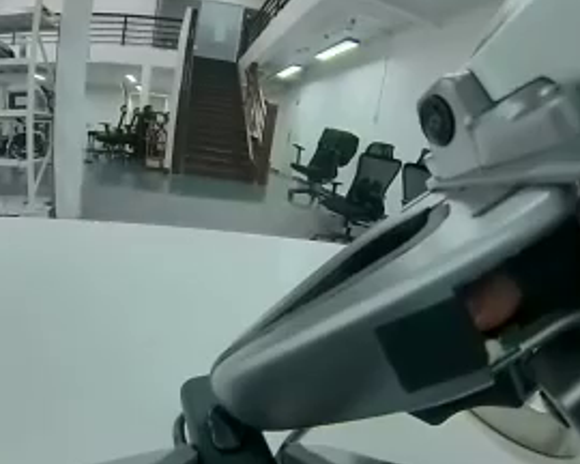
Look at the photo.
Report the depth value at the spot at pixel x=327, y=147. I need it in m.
4.374 metres.

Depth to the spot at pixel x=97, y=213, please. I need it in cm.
283.4 centimetres.

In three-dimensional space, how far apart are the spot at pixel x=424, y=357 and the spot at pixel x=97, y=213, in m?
3.351 metres.

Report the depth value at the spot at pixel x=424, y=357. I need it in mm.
76 millimetres.

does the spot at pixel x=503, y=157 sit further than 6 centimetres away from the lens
Yes.

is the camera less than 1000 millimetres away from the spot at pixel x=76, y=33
No.

